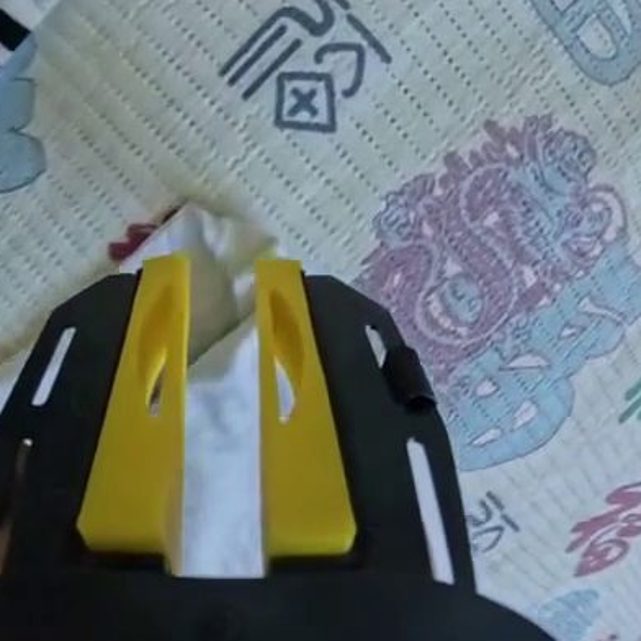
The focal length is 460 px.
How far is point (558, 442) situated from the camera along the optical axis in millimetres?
272

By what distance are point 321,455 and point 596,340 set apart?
0.235 meters

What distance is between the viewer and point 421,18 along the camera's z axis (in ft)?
0.567

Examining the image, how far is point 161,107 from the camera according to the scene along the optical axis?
17.4 cm

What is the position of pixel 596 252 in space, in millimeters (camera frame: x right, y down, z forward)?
(149, -32, 226)

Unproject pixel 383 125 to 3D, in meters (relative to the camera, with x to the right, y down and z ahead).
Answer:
(0.030, -0.083, 0.188)

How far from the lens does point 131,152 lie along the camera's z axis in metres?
0.179

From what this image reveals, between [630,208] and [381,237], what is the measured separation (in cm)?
14.4

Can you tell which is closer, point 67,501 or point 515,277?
point 67,501

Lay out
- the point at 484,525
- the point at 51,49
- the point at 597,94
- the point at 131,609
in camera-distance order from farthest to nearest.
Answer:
the point at 484,525, the point at 597,94, the point at 51,49, the point at 131,609

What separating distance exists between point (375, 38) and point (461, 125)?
5.4cm

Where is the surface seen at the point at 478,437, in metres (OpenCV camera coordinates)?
(0.093, 0.068, 0.260)

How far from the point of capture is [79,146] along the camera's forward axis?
17.5 centimetres

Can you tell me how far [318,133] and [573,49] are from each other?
5.39 inches

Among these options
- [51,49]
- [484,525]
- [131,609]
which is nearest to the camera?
[131,609]

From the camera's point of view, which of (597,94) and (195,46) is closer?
(195,46)

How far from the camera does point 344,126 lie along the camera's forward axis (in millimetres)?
187

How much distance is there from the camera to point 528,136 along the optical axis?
198 mm

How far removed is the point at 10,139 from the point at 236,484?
0.217 metres

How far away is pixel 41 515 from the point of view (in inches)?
2.23

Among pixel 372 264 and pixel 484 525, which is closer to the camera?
pixel 372 264

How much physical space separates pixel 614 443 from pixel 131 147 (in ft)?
1.124

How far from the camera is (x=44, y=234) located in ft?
0.617
